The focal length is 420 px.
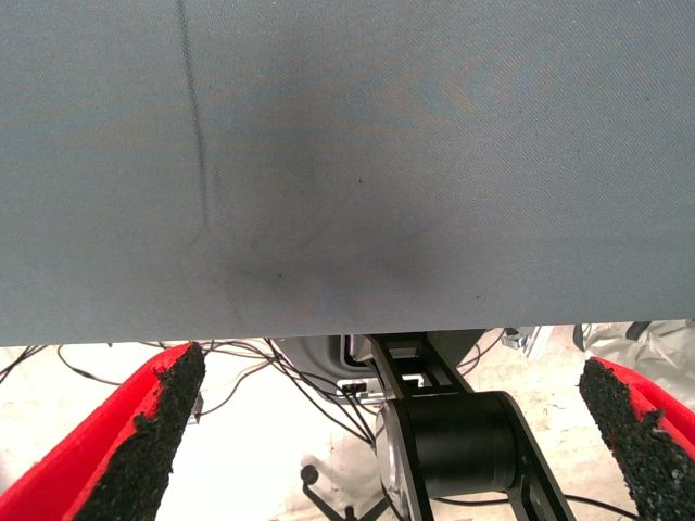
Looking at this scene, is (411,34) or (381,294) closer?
(411,34)

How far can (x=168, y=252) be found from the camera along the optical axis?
197 millimetres

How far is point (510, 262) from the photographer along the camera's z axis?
0.23 meters

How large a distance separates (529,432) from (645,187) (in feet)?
1.25

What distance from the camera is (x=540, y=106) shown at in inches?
7.48

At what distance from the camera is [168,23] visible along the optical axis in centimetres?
15.4

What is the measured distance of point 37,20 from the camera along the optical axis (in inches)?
5.85

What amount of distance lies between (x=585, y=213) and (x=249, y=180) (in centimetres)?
17.1

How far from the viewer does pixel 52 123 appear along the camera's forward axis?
0.16 metres

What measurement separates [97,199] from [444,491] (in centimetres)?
48.8

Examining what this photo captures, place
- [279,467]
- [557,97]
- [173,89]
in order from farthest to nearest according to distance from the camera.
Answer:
[279,467]
[557,97]
[173,89]

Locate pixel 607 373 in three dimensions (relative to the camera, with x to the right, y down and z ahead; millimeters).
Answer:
(53, 23, 88)

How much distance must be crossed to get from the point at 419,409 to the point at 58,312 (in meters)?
0.43

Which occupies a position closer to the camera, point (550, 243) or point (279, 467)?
point (550, 243)

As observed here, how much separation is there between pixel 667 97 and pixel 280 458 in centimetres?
165.2

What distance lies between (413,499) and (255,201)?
38.5 centimetres

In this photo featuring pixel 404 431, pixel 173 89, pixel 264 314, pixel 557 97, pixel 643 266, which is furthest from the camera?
pixel 404 431

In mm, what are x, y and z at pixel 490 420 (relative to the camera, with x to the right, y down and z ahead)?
(167, 192, 517)

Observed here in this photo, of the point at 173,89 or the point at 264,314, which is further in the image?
the point at 264,314

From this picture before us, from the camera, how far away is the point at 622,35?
18.0 centimetres

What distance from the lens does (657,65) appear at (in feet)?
0.62

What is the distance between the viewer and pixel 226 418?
56.82 inches

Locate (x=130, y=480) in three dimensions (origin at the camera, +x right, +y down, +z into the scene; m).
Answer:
(-0.036, 0.035, 0.067)
